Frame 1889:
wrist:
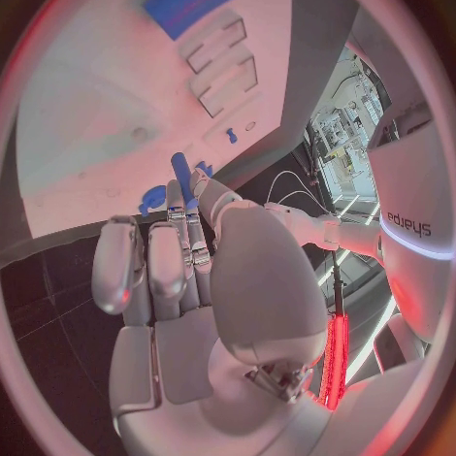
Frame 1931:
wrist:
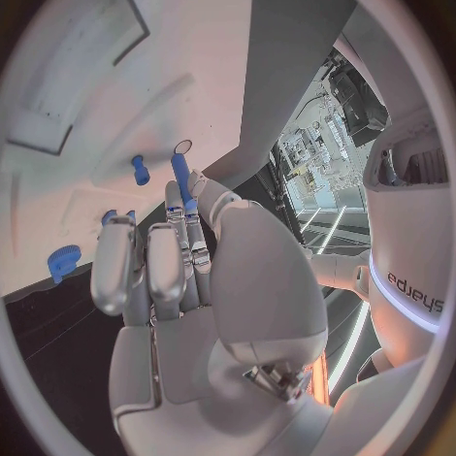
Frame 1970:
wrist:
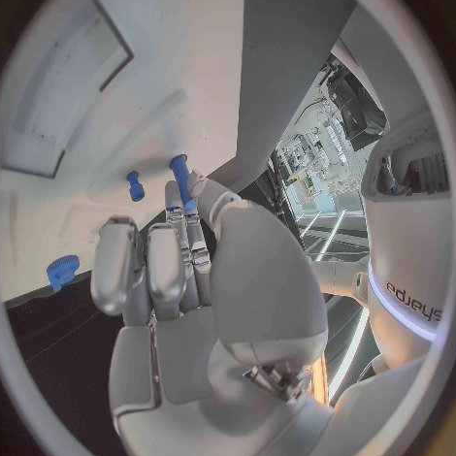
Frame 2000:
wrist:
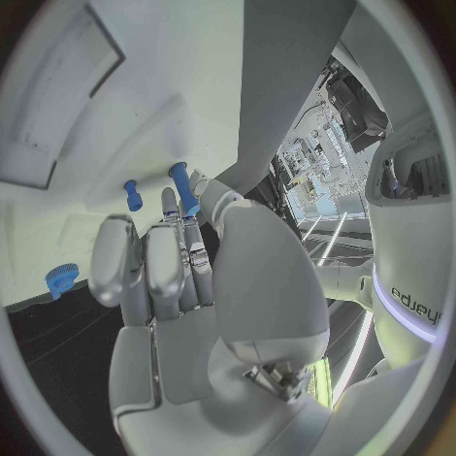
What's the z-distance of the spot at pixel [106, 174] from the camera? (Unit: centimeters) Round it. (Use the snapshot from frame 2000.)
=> 7
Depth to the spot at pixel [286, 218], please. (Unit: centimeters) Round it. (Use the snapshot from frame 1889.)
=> 38
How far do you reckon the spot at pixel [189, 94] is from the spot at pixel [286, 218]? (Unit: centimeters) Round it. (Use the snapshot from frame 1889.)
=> 36
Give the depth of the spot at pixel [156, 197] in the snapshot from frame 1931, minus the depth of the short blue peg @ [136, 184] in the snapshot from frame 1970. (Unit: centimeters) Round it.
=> 10
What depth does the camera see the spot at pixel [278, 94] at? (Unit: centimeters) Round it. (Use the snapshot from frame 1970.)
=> 13
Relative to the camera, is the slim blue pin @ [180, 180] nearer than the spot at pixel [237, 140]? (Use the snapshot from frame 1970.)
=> Yes.
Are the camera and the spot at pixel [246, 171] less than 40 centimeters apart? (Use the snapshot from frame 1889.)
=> No.
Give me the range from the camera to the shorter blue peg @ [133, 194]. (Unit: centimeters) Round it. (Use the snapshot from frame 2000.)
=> 9
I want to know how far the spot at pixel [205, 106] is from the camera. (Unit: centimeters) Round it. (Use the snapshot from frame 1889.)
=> 12
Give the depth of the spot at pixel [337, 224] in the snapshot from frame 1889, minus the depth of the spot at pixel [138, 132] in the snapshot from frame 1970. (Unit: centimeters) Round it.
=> 34
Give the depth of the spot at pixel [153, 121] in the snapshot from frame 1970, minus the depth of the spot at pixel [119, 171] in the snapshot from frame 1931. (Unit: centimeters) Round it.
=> -2
